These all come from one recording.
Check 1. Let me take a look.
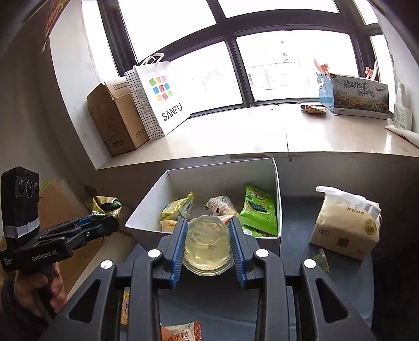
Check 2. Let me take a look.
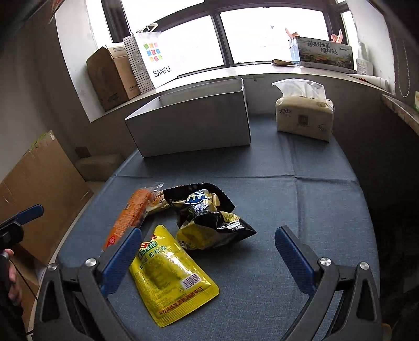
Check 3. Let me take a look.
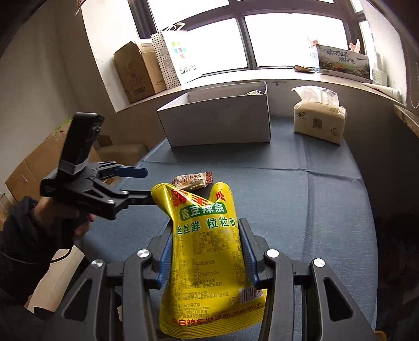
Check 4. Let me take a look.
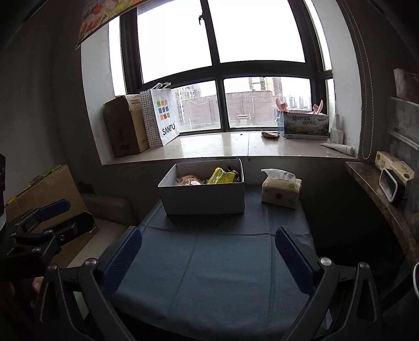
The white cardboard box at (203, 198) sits 20.9 inches from the camera.
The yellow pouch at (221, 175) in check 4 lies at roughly 23.0 inches from the camera.
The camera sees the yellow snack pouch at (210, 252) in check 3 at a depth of 3.6 inches.
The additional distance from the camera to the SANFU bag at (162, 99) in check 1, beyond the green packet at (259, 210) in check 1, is 17.3 inches.
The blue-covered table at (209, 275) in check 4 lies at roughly 13.6 inches from the camera.
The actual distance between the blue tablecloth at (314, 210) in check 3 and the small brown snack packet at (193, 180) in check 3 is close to 8.3 inches.
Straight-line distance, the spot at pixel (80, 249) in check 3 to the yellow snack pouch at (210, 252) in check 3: 13.6 inches.
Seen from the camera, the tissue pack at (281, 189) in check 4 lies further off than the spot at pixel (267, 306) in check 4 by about 10.2 inches.
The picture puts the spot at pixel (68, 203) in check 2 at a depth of 26.2 inches.
